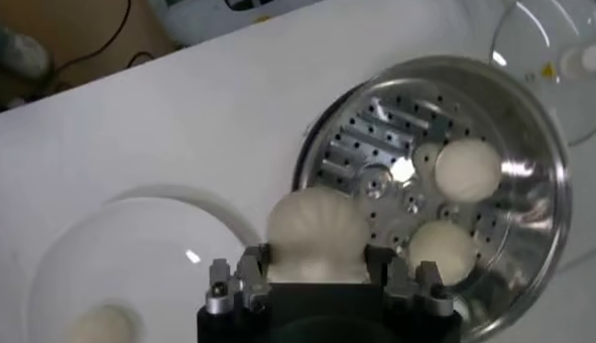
pixel (191, 128) camera range (centimeters) = 50
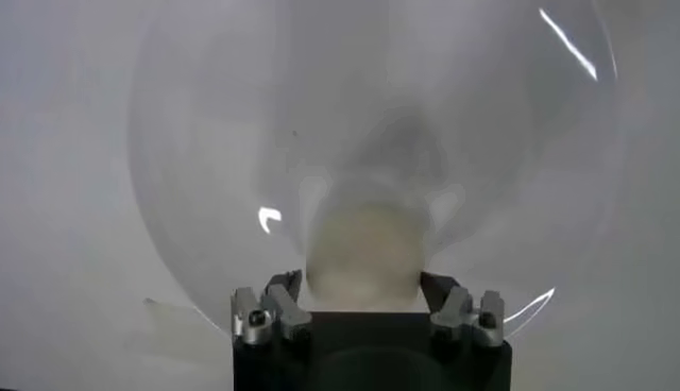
pixel (632, 319) camera range (centimeters) = 26
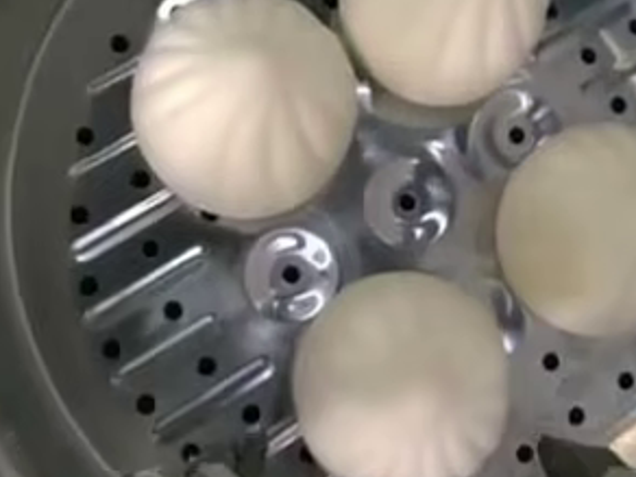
pixel (112, 114) camera range (centimeters) = 26
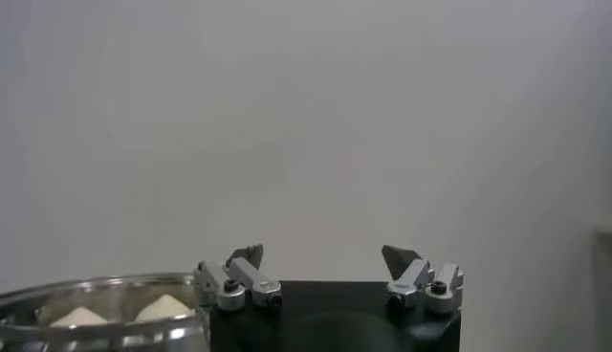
pixel (386, 70) camera range (centimeters) = 58
